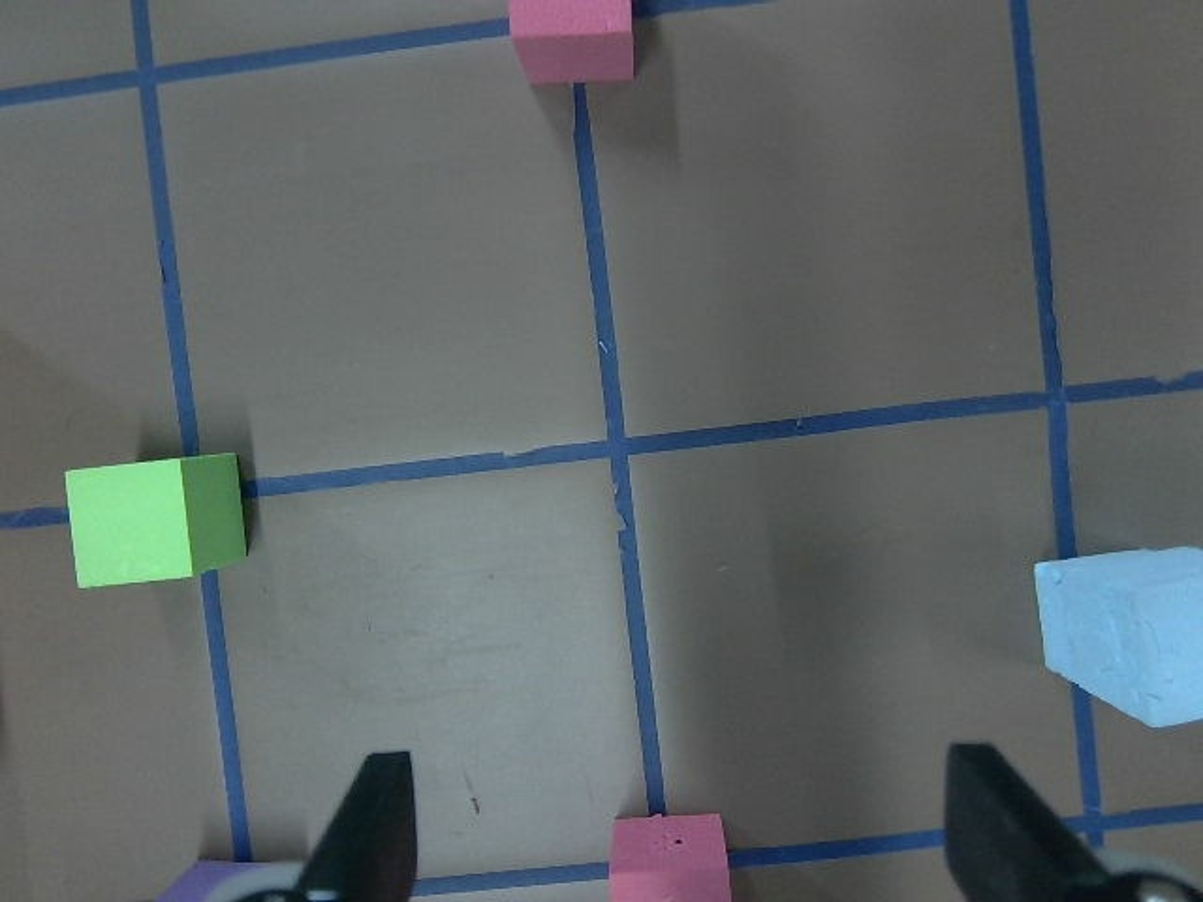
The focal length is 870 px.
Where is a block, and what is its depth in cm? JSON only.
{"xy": [153, 521], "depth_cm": 43.6}
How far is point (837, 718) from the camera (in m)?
0.486
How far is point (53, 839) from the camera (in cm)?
50.6
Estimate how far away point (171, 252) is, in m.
0.492
